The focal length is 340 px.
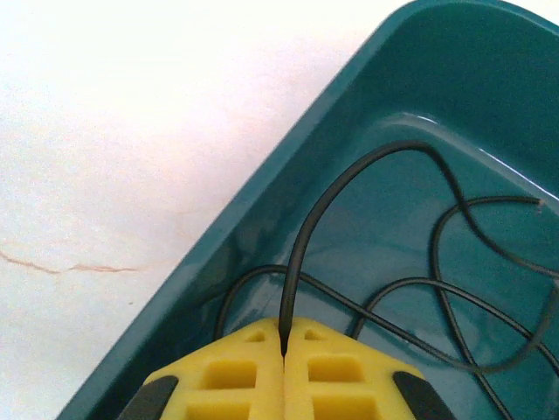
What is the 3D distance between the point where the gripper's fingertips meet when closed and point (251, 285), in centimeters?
5.1

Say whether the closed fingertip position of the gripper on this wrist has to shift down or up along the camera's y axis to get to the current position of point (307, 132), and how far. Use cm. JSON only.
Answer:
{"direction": "up", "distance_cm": 5.8}

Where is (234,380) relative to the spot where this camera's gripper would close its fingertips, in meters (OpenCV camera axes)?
(-0.011, 0.001, -0.022)

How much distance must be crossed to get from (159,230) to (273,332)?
0.287ft

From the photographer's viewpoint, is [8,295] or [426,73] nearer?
[8,295]

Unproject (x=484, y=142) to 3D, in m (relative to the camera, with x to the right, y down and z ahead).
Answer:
(0.108, -0.035, 0.180)

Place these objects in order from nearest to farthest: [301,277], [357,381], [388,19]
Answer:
[357,381] → [388,19] → [301,277]

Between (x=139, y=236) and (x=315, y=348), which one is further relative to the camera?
(x=139, y=236)

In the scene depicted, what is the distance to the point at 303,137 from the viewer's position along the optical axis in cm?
10.1

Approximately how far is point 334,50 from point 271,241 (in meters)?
0.126

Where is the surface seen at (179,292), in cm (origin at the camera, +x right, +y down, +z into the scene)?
(-2.4, 2.0, 8.1)

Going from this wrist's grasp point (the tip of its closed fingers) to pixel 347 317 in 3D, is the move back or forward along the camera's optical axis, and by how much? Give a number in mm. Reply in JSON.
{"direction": "forward", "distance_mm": 52}

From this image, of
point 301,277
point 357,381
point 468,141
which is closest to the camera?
point 357,381

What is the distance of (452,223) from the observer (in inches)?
6.65

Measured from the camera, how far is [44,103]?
162mm

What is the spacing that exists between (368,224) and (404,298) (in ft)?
0.121

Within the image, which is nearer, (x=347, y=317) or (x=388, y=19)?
(x=388, y=19)

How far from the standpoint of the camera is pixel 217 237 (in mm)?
87

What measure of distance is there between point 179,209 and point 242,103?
0.214 ft

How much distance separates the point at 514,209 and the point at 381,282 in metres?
0.086

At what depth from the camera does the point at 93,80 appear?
17.0cm

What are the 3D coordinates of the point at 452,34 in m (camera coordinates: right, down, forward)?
(0.073, -0.074, 0.144)

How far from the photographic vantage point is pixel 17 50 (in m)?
0.169

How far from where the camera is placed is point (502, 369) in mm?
147

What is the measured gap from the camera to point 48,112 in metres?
0.161

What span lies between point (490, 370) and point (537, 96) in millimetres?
122

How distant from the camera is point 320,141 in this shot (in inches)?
4.68
